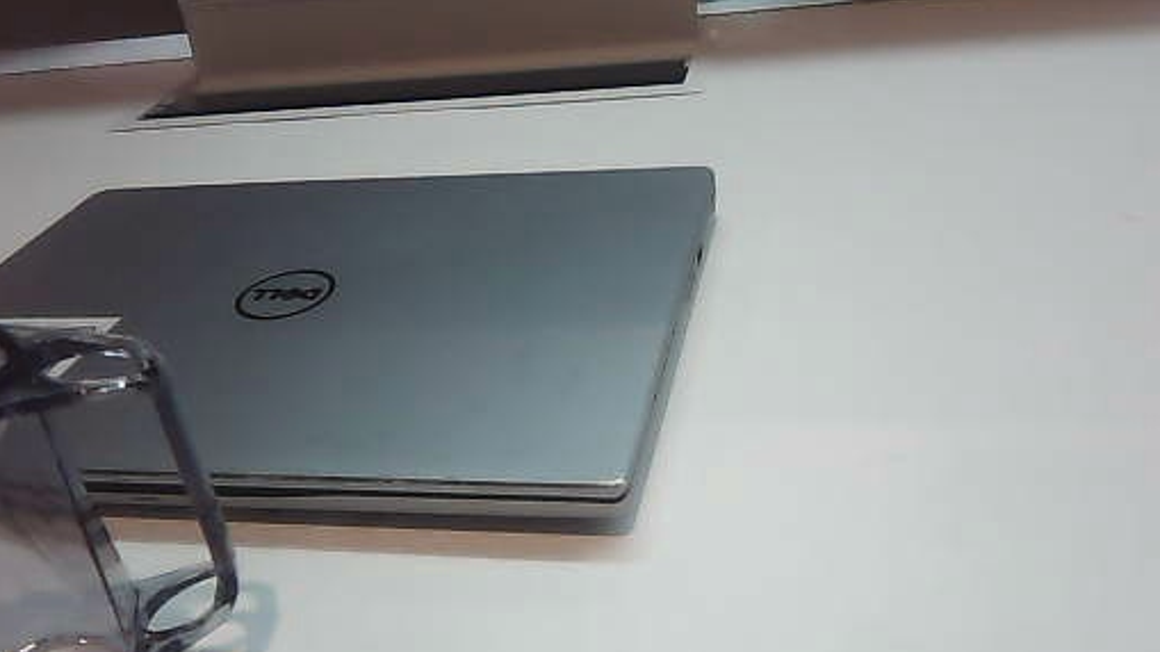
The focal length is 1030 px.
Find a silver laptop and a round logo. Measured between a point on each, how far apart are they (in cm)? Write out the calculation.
Silver laptop: pixel (427, 347), depth ~ 37.5 cm
Round logo: pixel (286, 295), depth ~ 42.0 cm
Offset in the image plane ~ 7.0 cm
Depth offset = 42.0 - 37.5 = 4.5 cm
Straight-line distance = sqrt(offset in the image plane**2 + depth offset**2) = sqrt(7.0**2 + 4.5**2) = 8.3 cm
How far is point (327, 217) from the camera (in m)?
0.48
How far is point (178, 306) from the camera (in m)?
0.42
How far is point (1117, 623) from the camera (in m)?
0.26
